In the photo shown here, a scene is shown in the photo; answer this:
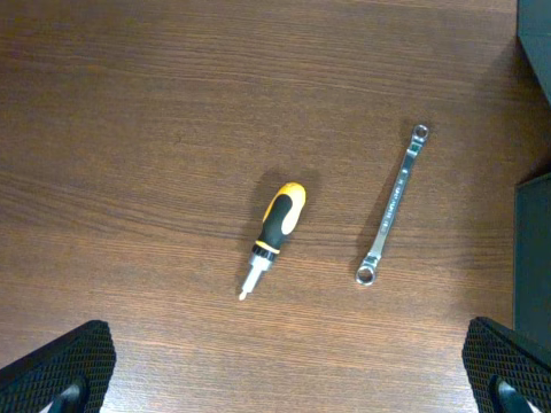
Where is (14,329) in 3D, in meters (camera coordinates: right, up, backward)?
(-0.253, -0.120, -0.368)

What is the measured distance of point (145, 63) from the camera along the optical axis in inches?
15.85

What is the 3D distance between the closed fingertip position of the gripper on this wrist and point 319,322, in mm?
269

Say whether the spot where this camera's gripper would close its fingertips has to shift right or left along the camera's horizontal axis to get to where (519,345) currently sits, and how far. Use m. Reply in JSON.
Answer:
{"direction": "right", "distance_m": 0.046}

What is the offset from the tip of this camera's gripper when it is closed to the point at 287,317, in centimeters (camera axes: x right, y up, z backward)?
(0.9, -7.1, -25.8)

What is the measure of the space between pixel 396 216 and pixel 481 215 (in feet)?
0.27

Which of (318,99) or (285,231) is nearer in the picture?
(285,231)

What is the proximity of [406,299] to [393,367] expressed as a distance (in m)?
0.06

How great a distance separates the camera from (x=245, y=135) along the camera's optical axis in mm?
383

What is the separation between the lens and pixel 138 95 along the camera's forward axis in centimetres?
39.7

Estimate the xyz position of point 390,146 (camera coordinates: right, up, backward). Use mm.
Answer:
(117, 61, -372)

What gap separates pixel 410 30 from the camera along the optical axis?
1.278 feet

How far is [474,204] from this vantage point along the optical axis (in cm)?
35.7

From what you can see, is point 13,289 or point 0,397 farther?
point 13,289

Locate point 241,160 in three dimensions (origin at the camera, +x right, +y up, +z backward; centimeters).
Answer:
(-3.4, 4.7, -37.9)

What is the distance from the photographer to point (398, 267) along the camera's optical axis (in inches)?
13.91

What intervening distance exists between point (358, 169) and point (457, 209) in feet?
0.34

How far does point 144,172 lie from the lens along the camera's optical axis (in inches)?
15.12

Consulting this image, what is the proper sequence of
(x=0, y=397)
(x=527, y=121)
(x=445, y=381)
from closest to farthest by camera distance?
(x=0, y=397)
(x=445, y=381)
(x=527, y=121)

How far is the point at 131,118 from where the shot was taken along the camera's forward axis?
394 millimetres

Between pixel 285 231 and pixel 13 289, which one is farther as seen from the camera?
pixel 13 289

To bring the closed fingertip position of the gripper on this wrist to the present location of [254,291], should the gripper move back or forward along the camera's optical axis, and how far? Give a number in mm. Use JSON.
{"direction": "forward", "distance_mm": 264}

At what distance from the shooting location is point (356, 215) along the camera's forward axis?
364 mm

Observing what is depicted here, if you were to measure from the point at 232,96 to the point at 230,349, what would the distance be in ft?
0.82

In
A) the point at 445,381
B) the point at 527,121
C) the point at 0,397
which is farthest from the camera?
the point at 527,121

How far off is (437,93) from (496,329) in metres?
0.35

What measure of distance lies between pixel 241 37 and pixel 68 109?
0.652 ft
